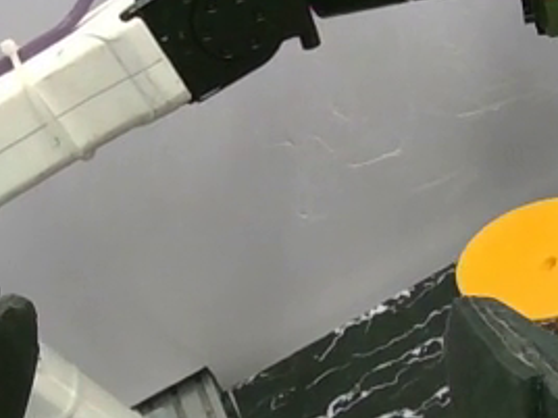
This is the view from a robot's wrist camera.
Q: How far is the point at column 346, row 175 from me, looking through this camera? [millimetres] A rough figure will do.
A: 863
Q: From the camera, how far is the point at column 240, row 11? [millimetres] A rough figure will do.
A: 392
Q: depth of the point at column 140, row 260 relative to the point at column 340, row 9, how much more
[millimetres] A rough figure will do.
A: 415
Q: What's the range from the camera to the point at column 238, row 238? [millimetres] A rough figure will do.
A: 856
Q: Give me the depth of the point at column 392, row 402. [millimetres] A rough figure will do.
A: 770
